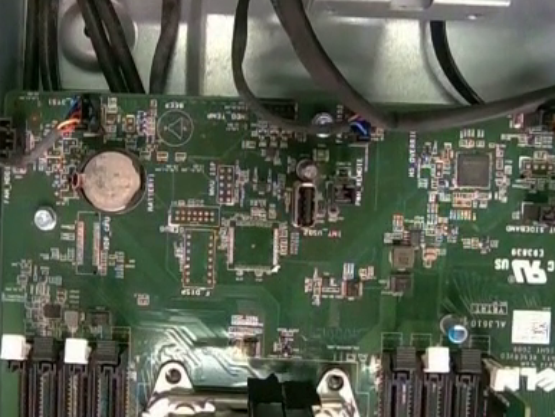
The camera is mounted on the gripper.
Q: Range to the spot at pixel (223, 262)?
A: 19.5 cm
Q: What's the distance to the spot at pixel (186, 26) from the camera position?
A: 20.4 cm
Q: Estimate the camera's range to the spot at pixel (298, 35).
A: 12.7 cm
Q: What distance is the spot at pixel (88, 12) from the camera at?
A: 19.6 cm
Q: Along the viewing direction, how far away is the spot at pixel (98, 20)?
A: 19.7 cm
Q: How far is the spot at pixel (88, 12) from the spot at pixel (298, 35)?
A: 10.4 cm
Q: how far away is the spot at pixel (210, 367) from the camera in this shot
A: 19.7 cm
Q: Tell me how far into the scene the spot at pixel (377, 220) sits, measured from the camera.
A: 19.6 cm
